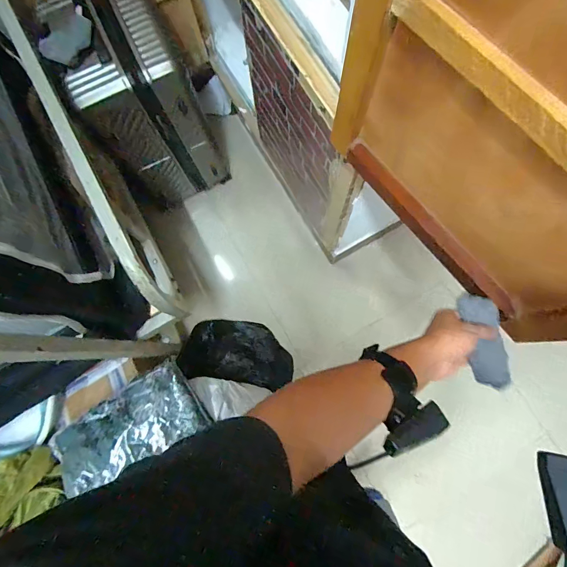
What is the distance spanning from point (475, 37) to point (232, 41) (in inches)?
45.25

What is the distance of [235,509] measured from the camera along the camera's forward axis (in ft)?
1.105

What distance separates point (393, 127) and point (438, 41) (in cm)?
16.2

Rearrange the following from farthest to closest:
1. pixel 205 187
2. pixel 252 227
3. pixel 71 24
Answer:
pixel 252 227
pixel 205 187
pixel 71 24

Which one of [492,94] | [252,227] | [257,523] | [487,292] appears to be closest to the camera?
[492,94]

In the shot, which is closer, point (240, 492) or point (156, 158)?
point (240, 492)

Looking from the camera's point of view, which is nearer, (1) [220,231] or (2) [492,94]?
(2) [492,94]

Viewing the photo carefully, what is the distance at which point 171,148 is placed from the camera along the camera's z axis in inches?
43.36

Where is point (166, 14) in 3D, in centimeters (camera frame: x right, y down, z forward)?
(-35.1, -80.6, 103.7)

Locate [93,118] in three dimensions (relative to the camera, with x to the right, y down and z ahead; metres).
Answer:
(-0.459, -0.400, 0.851)

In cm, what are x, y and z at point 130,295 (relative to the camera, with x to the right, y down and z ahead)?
(-36.4, 2.7, 86.0)

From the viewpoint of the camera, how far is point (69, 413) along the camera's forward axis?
1.054 metres

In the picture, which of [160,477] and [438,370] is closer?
[160,477]

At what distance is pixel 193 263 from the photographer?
1377mm

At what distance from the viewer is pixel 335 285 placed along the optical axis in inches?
54.17

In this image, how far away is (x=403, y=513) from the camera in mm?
1380

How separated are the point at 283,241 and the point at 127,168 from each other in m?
0.643

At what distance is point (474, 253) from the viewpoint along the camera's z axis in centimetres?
49.3

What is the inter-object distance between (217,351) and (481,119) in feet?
3.555

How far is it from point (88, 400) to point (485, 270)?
110.8cm

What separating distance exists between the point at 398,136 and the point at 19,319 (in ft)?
2.218

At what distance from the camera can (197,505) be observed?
1.068 ft

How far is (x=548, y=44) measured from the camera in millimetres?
251
